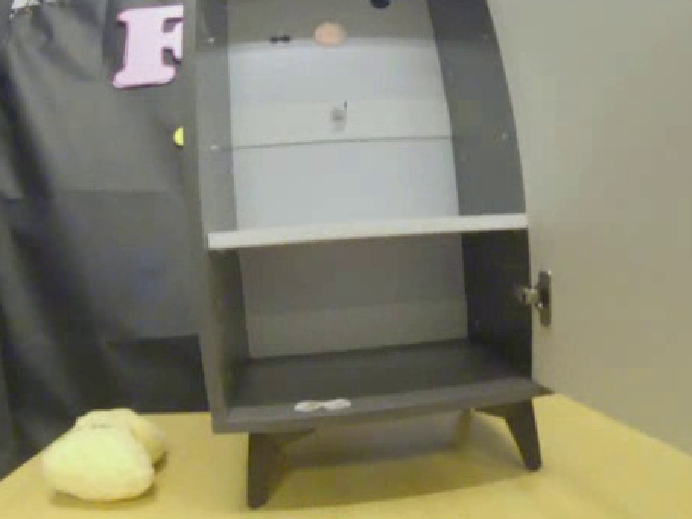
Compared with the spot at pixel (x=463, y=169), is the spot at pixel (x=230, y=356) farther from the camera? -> No
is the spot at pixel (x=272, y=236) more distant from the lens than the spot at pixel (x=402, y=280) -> No
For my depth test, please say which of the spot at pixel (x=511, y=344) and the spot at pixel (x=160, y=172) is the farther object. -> The spot at pixel (x=160, y=172) is further.
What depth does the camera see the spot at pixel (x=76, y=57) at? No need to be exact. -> Approximately 1152 mm.
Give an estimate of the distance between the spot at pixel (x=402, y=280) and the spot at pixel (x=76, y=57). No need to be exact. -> 1189 mm or so.
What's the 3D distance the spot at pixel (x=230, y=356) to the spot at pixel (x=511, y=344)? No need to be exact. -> Somewhere around 351 mm.
